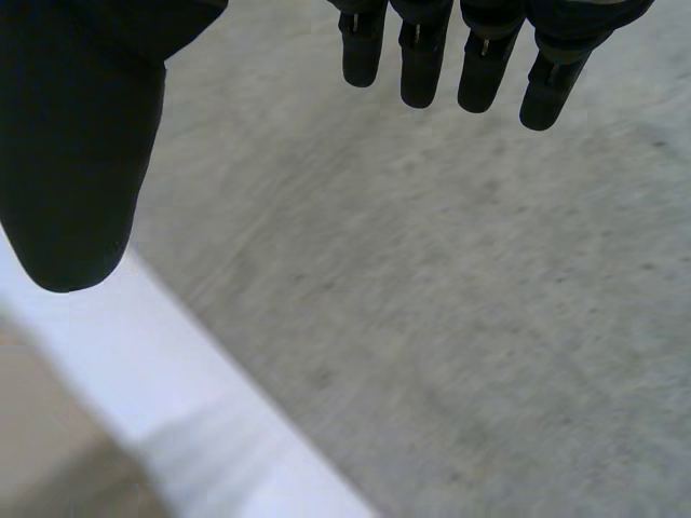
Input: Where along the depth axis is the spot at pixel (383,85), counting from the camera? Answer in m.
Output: 0.565 metres
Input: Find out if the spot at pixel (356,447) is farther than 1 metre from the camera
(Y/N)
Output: N
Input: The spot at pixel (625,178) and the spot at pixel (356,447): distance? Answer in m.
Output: 0.467 metres
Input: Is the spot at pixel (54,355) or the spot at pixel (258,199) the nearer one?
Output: The spot at pixel (54,355)
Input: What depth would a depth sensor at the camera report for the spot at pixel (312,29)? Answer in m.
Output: 0.589 metres
